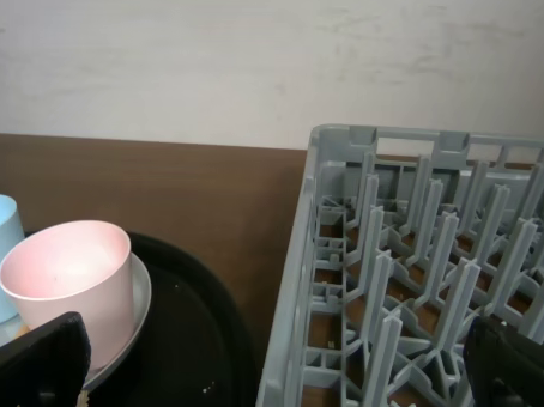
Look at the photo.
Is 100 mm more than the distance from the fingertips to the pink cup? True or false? false
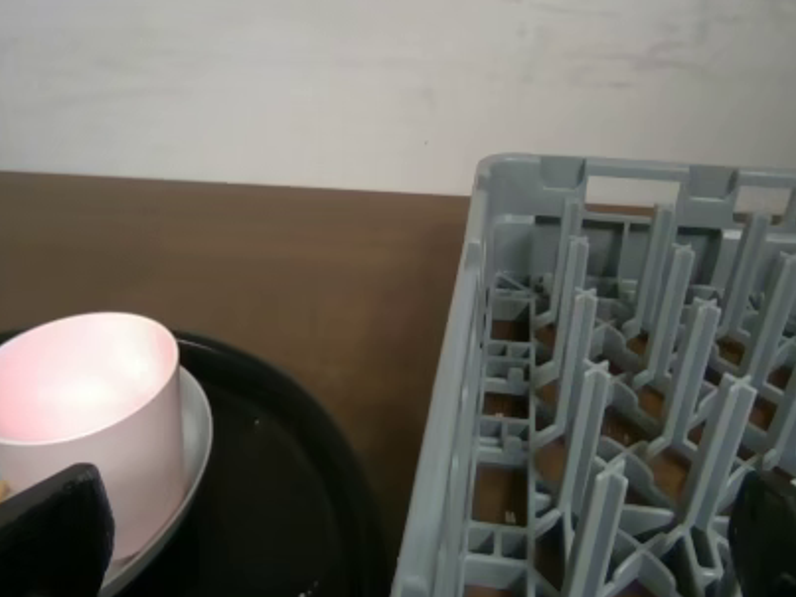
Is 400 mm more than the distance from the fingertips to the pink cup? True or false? true
